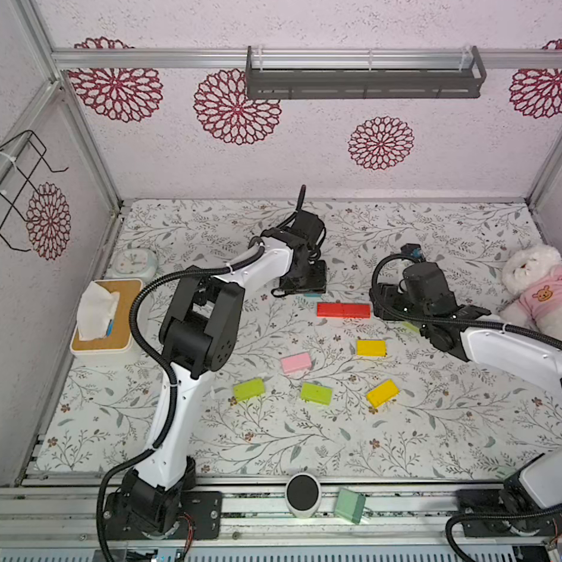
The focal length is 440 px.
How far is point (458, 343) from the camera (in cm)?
65.3
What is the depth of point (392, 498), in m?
0.79
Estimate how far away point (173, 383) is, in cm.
61.2
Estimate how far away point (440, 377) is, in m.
0.92
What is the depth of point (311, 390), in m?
0.90
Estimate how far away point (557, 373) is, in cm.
50.2
